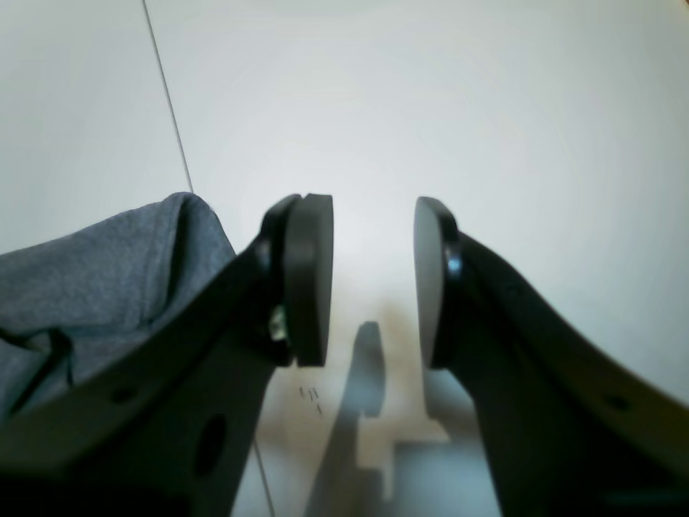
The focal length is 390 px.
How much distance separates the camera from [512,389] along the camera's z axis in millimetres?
69

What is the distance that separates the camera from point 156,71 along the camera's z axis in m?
0.261

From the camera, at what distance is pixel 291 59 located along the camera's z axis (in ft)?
0.848

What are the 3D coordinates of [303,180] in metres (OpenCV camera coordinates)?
(-0.024, -0.047, 0.239)

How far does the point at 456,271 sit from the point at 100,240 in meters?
0.211

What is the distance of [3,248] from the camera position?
23.8 cm

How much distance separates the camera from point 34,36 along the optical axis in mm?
271

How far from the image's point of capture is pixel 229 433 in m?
0.078

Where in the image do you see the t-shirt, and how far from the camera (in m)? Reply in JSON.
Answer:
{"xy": [52, 315], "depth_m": 0.200}

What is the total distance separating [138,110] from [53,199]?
73 millimetres

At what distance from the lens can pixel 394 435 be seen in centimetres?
20.4

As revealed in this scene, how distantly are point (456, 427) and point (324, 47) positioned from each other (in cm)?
24.5

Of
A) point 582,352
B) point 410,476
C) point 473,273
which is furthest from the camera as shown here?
point 410,476

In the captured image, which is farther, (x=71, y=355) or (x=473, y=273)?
(x=71, y=355)

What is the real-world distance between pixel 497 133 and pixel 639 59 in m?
0.112

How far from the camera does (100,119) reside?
10.02 inches

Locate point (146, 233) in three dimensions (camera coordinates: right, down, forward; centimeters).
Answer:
(-10.8, -1.4, 22.1)
